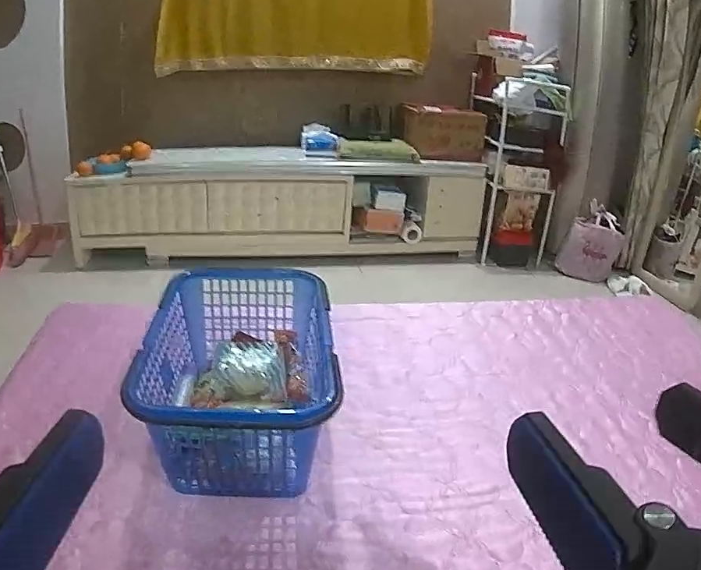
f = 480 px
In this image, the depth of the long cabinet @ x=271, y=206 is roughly 177 centimeters.
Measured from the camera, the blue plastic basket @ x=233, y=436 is 35 centimeters away.
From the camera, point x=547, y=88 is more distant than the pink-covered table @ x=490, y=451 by 123 centimeters.
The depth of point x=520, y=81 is 171 centimeters.
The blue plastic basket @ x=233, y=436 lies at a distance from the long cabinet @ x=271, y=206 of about 149 centimeters.
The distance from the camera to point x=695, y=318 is 168 centimeters.
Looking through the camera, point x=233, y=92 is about 185 centimeters away.
